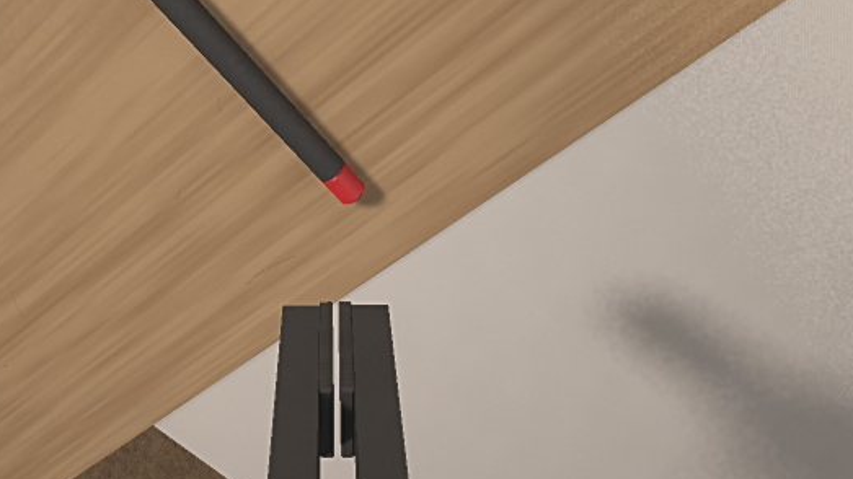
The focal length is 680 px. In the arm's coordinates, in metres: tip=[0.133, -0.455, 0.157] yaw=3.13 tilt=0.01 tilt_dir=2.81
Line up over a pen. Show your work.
Pen: pixel (227, 57)
Going straight down, the gripper lands at: (328, 97)
Error right in the picture ≈ -0.031 m
Error up in the picture ≈ 0.019 m
Picture right, in the arm's axes = (cos(yaw), sin(yaw)) = (cos(3.13), sin(3.13)) = (-1.000, 0.012)
Picture up, in the arm's axes = (-sin(yaw), cos(yaw)) = (-0.012, -1.000)
Move = error right * picture right + error up * picture up = -0.031 * (-1.000, 0.012) + 0.019 * (-0.012, -1.000) = (0.031, -0.019) m
Goal = tip + move = (0.133, -0.455) + (0.031, -0.019) = (0.164, -0.474) m
Length of the move = sqrt(0.031^2 + (-0.019)^2) = 0.036 m
Already lined up (within 0.02 m)? 0.036 >= 0.02, so no
